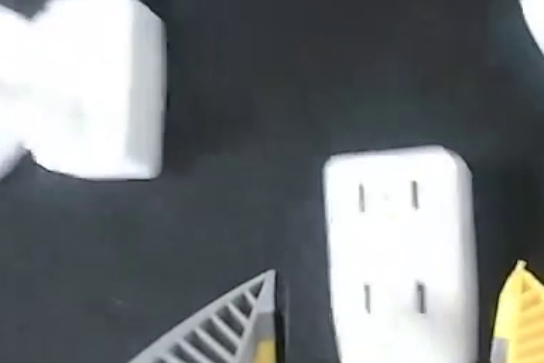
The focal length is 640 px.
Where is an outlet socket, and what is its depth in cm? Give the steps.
Location: (400, 259)
Edges: (329, 295), (476, 285)
Apparent size = √((476 − 329)² + (295 − 285)²) = 147 px
Physical size ≈ 3.1 cm
Distance from the camera = focal length × physical size / apparent size = 640 × 3.1 / 147 = 13.5 cm
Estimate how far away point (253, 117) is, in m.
0.178
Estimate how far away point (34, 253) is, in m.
0.201
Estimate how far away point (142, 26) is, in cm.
18.2
